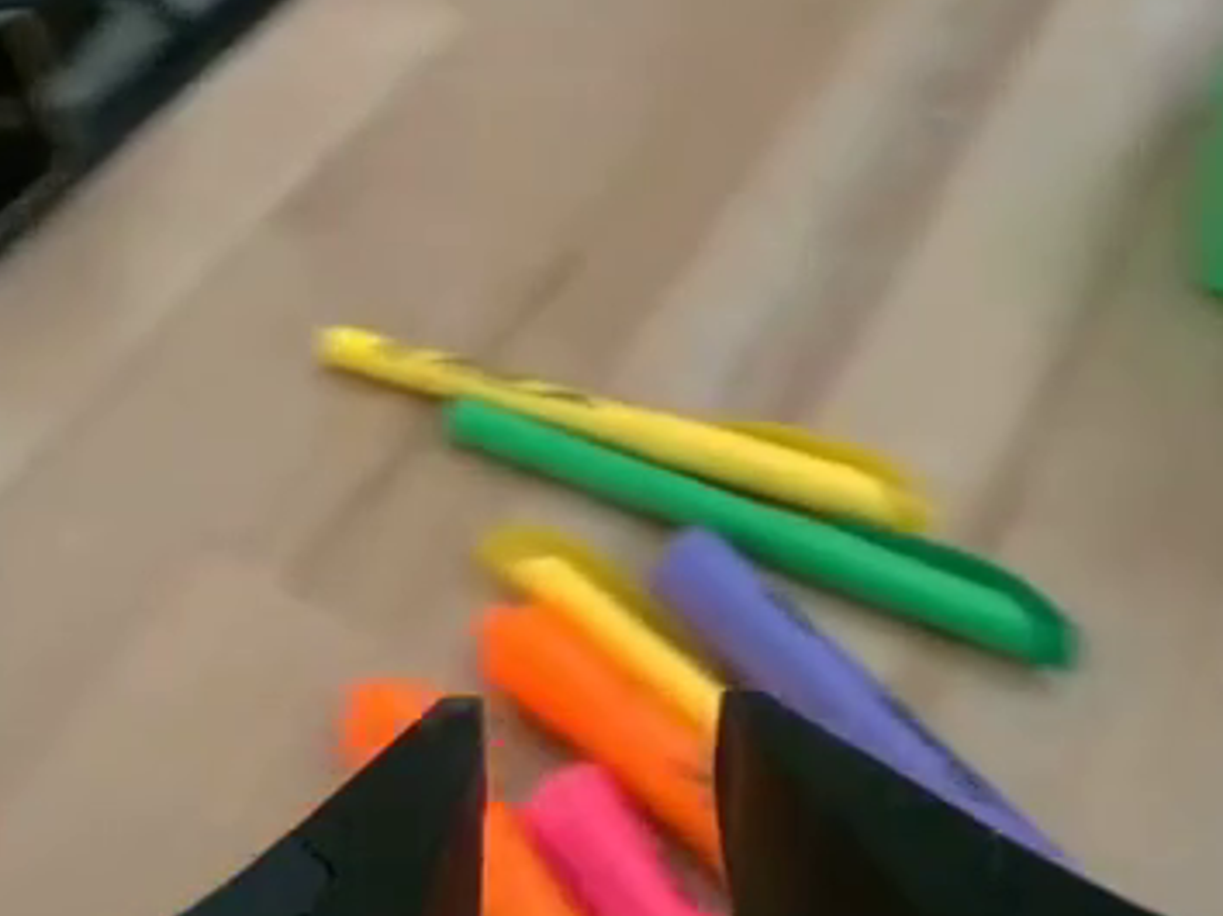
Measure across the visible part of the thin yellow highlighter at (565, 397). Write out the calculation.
True size ≈ 13.2 cm
Edges: (336, 328), (928, 508)
Size in pixels = √((928 − 336)² + (508 − 328)²) = 619 px
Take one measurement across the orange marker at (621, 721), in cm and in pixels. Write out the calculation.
True size ≈ 1.5 cm
Edges: (591, 758), (645, 694)
Size in pixels = √((645 − 591)² + (758 − 694)²) = 84 px
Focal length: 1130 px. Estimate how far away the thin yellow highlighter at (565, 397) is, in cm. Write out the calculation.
Distance = focal length × true size ÷ size in pixels = 1130 × 13.2 ÷ 619 = 24.1 cm
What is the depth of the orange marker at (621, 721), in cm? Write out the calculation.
Distance = focal length × true size ÷ size in pixels = 1130 × 1.5 ÷ 84 = 20.2 cm
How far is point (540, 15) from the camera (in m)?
0.311
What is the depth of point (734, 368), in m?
0.258
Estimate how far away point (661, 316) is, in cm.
26.3
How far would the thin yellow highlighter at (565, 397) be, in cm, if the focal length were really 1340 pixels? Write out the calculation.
Distance = focal length × true size ÷ size in pixels = 1340 × 13.2 ÷ 619 = 28.6 cm
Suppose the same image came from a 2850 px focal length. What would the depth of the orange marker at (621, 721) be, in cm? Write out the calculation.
Distance = focal length × true size ÷ size in pixels = 2850 × 1.5 ÷ 84 = 50.9 cm
